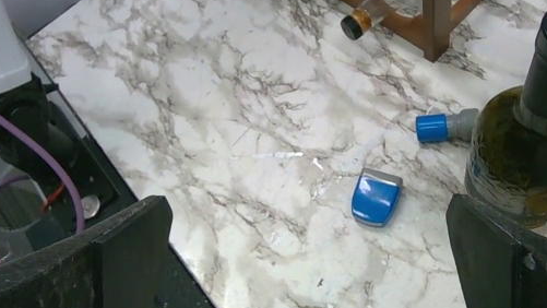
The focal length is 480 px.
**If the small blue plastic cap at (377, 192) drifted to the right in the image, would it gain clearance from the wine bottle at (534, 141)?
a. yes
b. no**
b

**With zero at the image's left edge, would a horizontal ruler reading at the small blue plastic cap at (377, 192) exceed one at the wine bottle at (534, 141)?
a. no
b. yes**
a

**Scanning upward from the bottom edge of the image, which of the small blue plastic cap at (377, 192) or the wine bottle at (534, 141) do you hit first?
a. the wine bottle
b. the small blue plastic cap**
b

